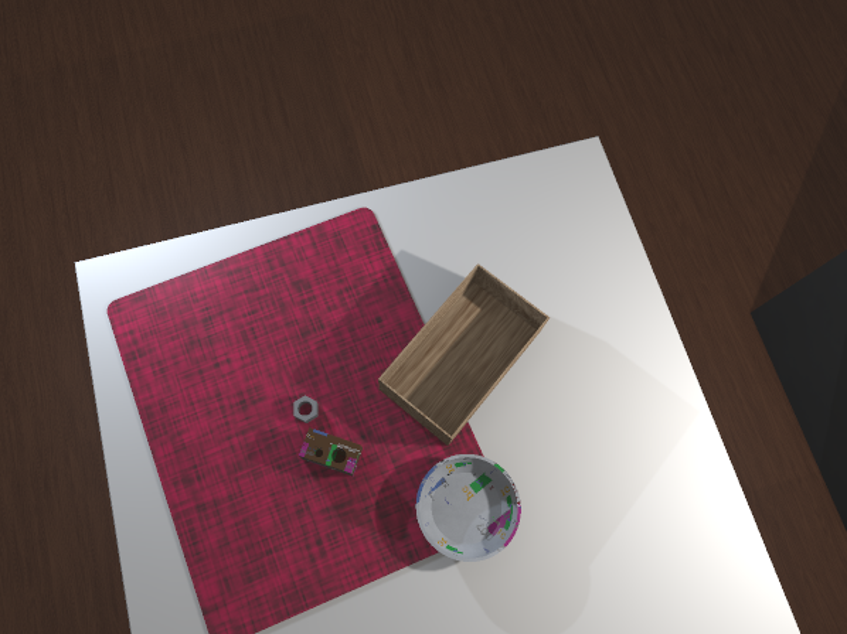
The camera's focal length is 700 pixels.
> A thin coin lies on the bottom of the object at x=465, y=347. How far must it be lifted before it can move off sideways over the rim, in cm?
6.3cm.
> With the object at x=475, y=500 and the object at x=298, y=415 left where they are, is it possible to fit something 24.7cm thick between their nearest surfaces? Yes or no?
No.
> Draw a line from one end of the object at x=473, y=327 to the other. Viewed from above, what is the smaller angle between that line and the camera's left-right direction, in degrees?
51 degrees.
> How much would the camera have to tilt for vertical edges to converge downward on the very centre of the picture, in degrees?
19 degrees.
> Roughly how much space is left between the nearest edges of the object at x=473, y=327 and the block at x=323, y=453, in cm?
7.9cm.
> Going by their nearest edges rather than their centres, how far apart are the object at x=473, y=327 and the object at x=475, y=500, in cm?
1.8cm.
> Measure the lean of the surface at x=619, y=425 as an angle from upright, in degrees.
90 degrees.
